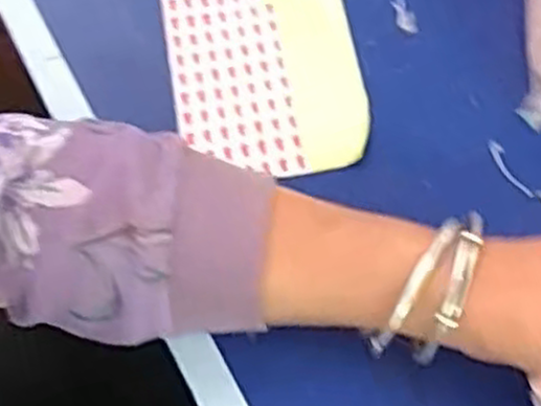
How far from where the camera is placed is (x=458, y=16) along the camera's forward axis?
0.436 metres

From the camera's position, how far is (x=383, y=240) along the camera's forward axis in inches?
12.91

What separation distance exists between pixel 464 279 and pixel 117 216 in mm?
143

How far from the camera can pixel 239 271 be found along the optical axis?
1.102 ft

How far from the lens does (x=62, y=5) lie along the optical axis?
465 millimetres

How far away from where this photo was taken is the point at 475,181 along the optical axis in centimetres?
39.9

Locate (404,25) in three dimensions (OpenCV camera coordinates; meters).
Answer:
(0.075, -0.100, 0.437)

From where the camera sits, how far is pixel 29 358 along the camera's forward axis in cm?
51.6

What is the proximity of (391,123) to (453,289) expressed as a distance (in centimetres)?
12.7

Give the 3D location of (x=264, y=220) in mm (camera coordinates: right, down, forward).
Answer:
(-2, 6, 334)

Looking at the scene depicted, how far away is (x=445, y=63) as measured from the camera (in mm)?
430

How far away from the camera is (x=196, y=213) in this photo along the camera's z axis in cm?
33.4

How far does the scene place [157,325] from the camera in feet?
1.179

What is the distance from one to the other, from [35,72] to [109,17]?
0.058m

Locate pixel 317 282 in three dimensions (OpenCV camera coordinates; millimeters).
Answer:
(20, 32, 336)
